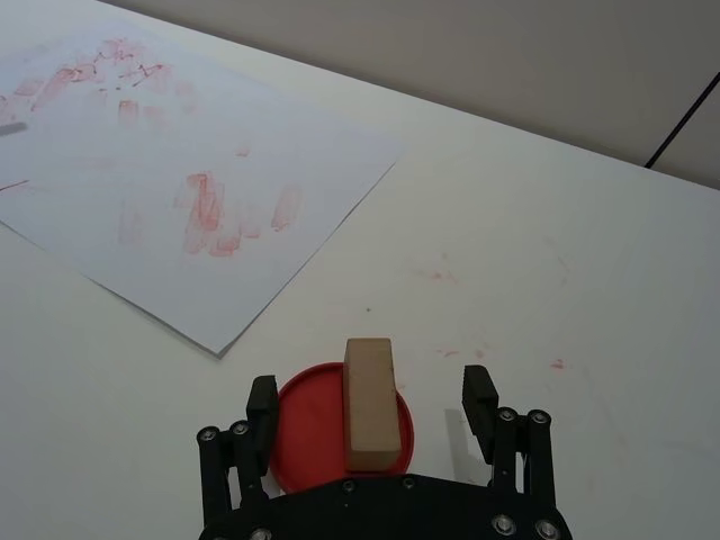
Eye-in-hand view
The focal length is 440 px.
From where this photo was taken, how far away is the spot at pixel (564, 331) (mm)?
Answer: 253 mm
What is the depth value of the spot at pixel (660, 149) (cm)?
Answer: 35.9 cm
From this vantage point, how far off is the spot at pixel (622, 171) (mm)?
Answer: 345 mm
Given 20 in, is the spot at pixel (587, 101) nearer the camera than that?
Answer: Yes
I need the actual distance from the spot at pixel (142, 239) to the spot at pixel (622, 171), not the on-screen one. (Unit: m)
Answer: 0.349 m
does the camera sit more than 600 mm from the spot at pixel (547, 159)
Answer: No
